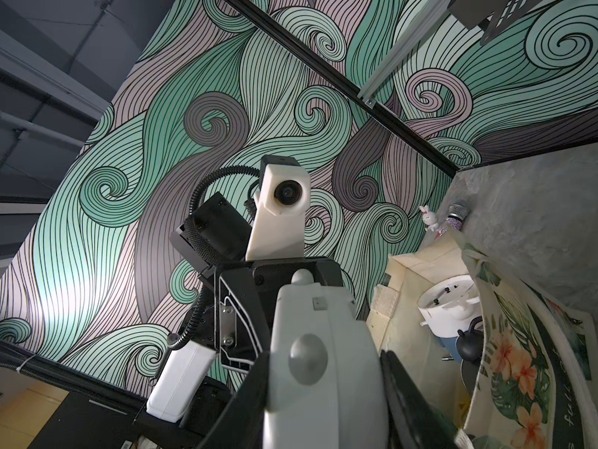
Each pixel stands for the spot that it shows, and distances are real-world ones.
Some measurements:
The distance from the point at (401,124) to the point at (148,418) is 860mm.
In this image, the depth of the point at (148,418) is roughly 396mm.
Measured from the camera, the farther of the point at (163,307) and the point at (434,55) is the point at (163,307).
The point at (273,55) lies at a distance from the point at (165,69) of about 284mm.
